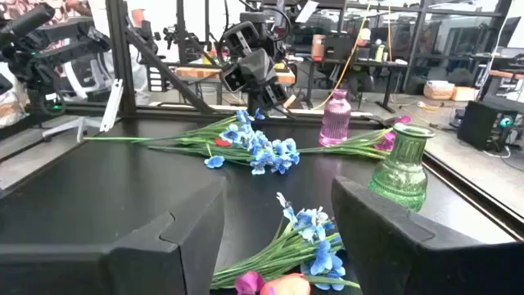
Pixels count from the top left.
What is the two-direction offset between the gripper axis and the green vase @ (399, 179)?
right by 16.7 centimeters, down by 10.6 centimeters
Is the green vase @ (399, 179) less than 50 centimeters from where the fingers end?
yes
